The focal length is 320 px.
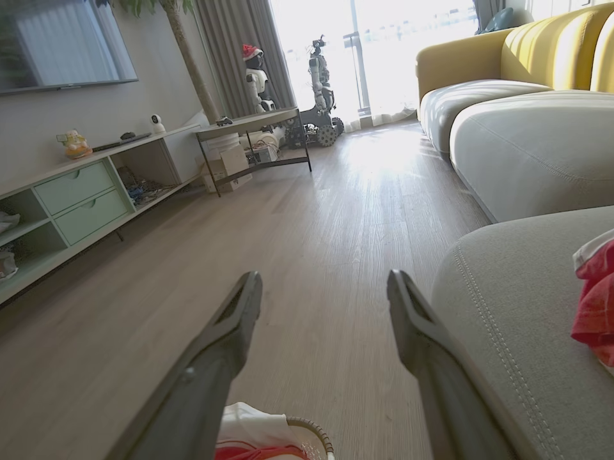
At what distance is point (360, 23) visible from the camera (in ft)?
10.754

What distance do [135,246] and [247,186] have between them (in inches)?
34.37

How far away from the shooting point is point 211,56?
10.940 ft

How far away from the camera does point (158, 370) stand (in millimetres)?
865

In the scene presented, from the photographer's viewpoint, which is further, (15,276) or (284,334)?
(15,276)

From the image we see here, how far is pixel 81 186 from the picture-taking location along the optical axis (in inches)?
59.92

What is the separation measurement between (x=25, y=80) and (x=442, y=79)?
2.638 m

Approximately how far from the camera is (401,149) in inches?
91.14

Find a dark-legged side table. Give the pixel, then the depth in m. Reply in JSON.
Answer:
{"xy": [261, 121], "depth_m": 1.987}

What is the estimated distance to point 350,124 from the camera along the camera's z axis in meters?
3.494

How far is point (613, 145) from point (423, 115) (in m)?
1.797

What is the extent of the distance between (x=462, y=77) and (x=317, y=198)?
161.2 cm

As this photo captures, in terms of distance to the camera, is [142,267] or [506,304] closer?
[506,304]

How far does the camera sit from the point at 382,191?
164.7 centimetres

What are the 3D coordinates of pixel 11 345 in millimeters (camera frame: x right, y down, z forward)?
(-1063, 416, 1159)

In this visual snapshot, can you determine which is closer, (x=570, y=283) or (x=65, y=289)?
(x=570, y=283)

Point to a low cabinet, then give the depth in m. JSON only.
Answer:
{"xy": [73, 199], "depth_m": 1.482}

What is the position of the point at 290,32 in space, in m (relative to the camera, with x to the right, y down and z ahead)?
(-0.180, -2.131, 3.422)

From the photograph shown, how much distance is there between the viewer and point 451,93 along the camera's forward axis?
1843 millimetres
